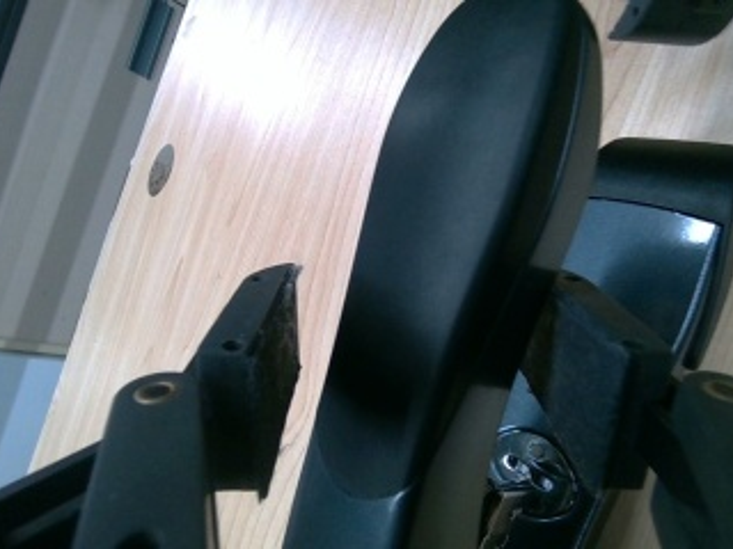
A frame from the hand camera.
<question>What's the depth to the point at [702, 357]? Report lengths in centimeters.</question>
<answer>13.7 centimeters</answer>
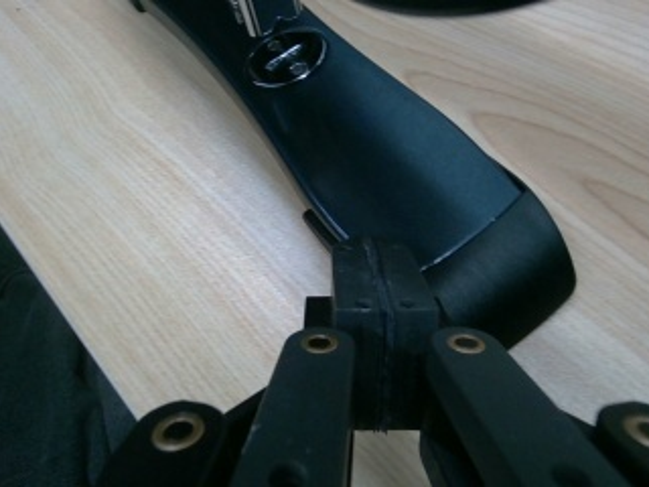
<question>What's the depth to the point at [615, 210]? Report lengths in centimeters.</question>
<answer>12.2 centimeters</answer>
